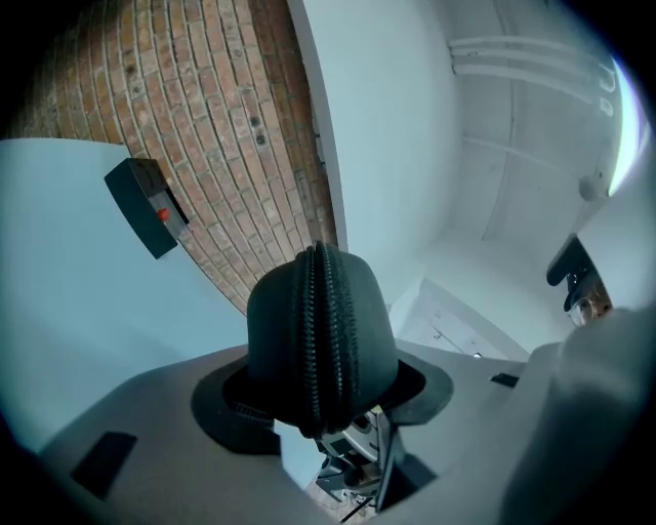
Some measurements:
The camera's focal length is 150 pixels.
Depth check: is the surface at [239, 241] in front of the surface at [421, 217] from the camera's point of view?
A: Yes
B: No
=> A
Which has the larger distance to the camera, the surface at [362, 253] or the surface at [256, 138]?
A: the surface at [256, 138]
B: the surface at [362, 253]
=> B
How much distance separates the camera from the surface at [441, 247]?
A: 155.7 cm
B: 95.2 cm
=> A
how far is the surface at [377, 174] from the surface at [421, 217] in real life
A: 76.4 cm
B: 35.3 cm
C: 165.5 cm
D: 358.5 cm
=> A
How far away does the surface at [377, 174] sit from the point where this was shot?
A: 39.1 cm
B: 221.2 cm
C: 69.7 cm
D: 124.1 cm
=> C
I need to know: is the surface at [267, 325] over 3.2 cm from the camera?
A: Yes
B: No
=> A
what is distance between the surface at [239, 241] and the surface at [441, 247]
A: 195.5 cm
B: 350.1 cm
=> A
